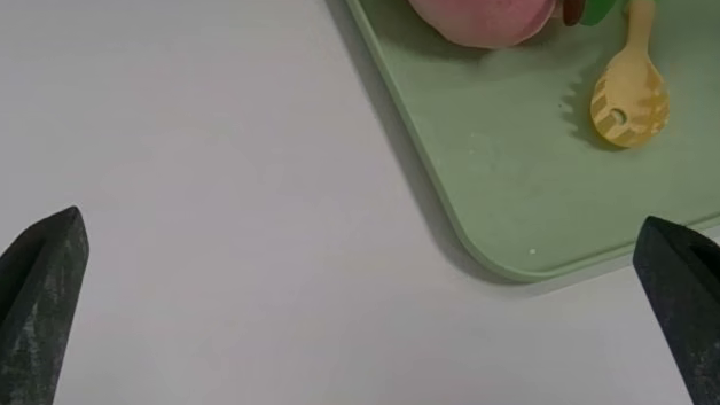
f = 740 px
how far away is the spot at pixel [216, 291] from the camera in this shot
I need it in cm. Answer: 30.6 cm
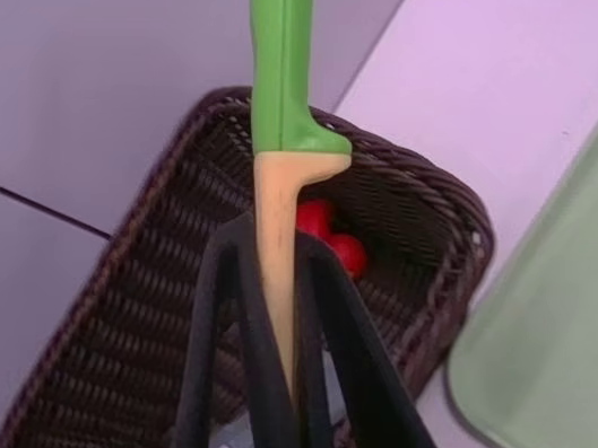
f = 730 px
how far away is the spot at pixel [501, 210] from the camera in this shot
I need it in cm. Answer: 41.0 cm
